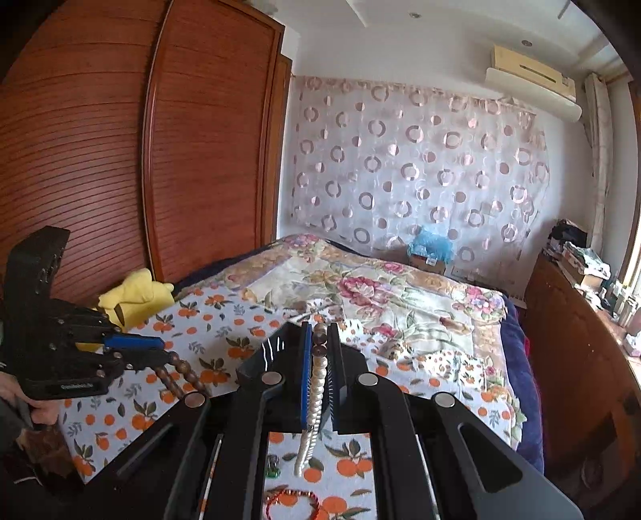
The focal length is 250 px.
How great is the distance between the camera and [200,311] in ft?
1.532

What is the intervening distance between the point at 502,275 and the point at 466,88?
1584mm

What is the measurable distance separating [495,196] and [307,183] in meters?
1.675

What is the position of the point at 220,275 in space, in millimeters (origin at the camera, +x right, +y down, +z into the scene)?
(-431, 26, 1014)

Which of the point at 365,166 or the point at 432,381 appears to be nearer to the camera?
the point at 432,381

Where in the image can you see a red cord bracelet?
(292,500)

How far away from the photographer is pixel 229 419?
5.6 cm

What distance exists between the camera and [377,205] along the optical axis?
2025mm

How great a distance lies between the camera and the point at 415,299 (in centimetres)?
113.2

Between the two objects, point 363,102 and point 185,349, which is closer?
point 185,349

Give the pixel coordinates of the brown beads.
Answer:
(180, 374)

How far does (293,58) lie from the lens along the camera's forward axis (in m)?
1.755

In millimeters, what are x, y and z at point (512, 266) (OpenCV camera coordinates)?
(1612, -31, 1595)

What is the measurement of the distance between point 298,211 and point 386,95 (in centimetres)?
138.6

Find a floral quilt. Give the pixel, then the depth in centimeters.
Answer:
[380, 288], 121.3 centimeters

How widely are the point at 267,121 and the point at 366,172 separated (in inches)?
40.87

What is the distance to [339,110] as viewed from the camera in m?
1.828

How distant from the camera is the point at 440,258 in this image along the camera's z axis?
71.28 inches

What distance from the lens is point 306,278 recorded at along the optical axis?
4.087 feet

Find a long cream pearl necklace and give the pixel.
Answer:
(314,396)

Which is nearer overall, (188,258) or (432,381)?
(432,381)
